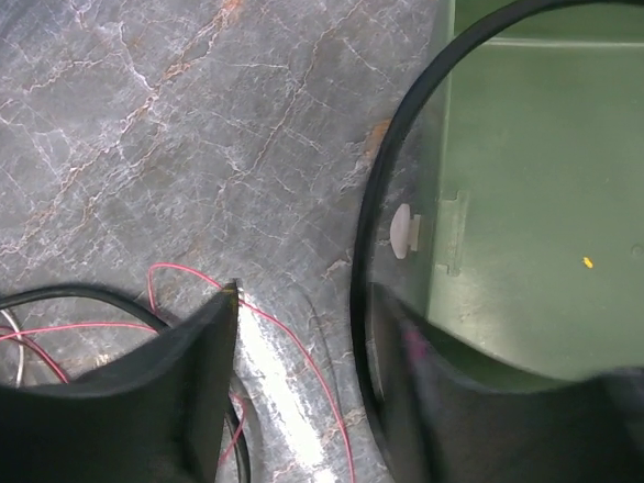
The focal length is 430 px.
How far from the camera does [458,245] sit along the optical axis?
19.8cm

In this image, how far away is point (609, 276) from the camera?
7.50 inches

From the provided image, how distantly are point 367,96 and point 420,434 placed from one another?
0.160 metres

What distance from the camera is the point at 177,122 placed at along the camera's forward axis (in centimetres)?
21.5

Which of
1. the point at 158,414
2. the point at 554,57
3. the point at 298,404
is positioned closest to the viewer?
the point at 158,414

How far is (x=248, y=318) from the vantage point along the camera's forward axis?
0.216m

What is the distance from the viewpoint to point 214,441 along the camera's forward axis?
10.3cm

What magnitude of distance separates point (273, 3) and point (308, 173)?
8.4 centimetres

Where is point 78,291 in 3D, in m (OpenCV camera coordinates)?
(-0.130, 0.027, 0.226)

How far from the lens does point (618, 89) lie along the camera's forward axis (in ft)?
0.607

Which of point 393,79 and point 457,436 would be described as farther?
point 393,79

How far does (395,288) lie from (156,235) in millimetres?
124

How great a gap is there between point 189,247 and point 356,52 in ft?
0.414

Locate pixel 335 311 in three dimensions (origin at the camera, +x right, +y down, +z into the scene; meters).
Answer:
(0.007, 0.034, 0.210)

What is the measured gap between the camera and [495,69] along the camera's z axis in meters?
0.191

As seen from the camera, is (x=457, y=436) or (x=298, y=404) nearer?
(x=457, y=436)

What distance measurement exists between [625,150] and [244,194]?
0.566ft

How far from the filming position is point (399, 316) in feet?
0.363

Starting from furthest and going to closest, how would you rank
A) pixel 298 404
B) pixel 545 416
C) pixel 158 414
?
pixel 298 404, pixel 158 414, pixel 545 416

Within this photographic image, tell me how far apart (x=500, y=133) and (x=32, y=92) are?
0.791 feet

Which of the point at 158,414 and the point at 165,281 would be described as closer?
the point at 158,414

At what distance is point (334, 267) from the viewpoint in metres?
0.209

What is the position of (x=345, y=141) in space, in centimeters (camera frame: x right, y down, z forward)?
(1.1, -4.8, 20.4)
